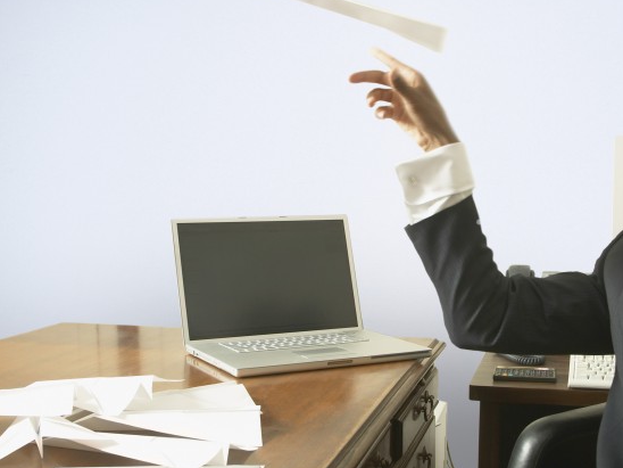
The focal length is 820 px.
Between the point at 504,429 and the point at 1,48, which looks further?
the point at 1,48

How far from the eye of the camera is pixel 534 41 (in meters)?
2.50

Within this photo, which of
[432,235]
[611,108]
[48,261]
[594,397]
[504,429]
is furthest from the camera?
[48,261]

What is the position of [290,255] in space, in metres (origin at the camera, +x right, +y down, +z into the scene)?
(-0.05, 0.05, 1.84)

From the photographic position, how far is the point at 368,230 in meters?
2.70

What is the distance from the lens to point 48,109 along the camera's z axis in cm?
307

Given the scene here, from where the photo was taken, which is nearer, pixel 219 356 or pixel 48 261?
pixel 219 356

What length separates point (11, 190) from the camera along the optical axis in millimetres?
3140

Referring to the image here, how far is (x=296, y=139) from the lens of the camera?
276 cm

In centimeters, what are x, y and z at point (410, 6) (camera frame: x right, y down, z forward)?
(32, -72, 262)

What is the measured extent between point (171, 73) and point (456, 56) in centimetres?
98

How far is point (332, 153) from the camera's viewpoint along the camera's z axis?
107 inches

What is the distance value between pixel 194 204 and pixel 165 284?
309 mm

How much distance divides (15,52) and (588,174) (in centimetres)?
207

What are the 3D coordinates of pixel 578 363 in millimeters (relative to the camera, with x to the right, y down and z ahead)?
(613, 298, 1848)

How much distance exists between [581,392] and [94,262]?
6.30 ft

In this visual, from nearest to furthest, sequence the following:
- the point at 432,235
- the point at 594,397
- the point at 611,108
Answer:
1. the point at 432,235
2. the point at 594,397
3. the point at 611,108

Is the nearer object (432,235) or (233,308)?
(432,235)

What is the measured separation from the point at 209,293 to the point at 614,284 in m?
0.83

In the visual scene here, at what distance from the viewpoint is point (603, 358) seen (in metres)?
1.90

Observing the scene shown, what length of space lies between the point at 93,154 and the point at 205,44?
57 cm

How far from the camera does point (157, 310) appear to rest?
9.80ft

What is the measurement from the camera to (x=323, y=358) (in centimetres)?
157
